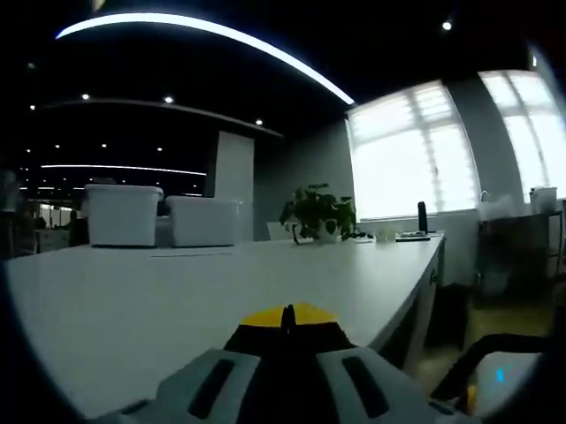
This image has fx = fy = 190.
> Say whether the spot at pixel (144, 229) is located less than 150 cm from the camera that shot this.
yes
> how far the desk at (177, 300) from the potted plant at (318, 214)
Roughly is fine.
81 cm
> What's the depth to the spot at pixel (309, 283)? Roughly is fine.
25 cm
> depth check: the potted plant at (318, 214) beyond the desk at (177, 300)?
yes
